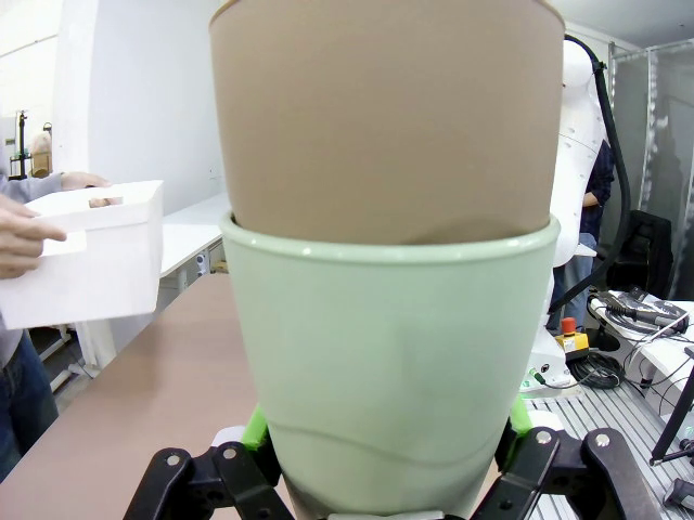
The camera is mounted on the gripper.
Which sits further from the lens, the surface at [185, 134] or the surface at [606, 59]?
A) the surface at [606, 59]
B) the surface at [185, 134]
A) the surface at [606, 59]
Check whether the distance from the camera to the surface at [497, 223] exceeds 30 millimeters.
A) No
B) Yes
B) Yes
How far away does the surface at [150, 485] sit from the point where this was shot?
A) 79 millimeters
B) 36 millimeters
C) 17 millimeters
A) 79 millimeters
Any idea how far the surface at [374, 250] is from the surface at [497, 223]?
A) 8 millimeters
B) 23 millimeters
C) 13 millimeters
B) 23 millimeters
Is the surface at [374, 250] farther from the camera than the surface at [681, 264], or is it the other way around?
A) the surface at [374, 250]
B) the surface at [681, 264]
B) the surface at [681, 264]
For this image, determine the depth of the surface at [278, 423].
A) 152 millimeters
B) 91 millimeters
B) 91 millimeters
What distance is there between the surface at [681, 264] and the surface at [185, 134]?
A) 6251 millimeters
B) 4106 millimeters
B) 4106 millimeters
